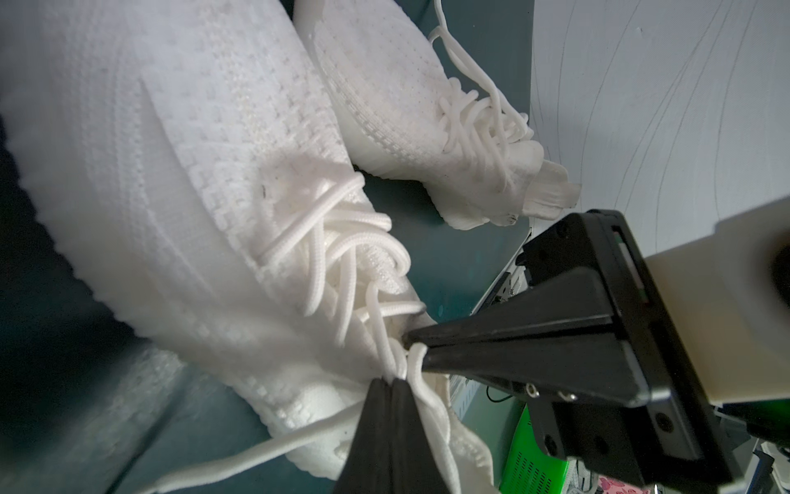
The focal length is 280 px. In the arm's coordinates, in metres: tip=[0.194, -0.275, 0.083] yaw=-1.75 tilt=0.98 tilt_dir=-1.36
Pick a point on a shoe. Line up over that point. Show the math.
Shoe: at (190, 180)
Where the gripper would land: (361, 380)
Error right in the picture ≈ -0.041 m
Error up in the picture ≈ 0.068 m
Picture right, in the arm's axes = (cos(yaw), sin(yaw)) = (cos(-1.75), sin(-1.75)) = (-0.178, -0.984)
Picture up, in the arm's axes = (-sin(yaw), cos(yaw)) = (0.984, -0.178)
Move = error right · picture right + error up · picture up = -0.041 · (-0.178, -0.984) + 0.068 · (0.984, -0.178) = (0.074, 0.028) m
Target = tip + move = (0.194, -0.275) + (0.074, 0.028) = (0.268, -0.247) m
Length of the move = √(0.074² + 0.028²) = 0.079 m
Lined up before the move (within 0.02 m)? 0.079 ≥ 0.02, so no
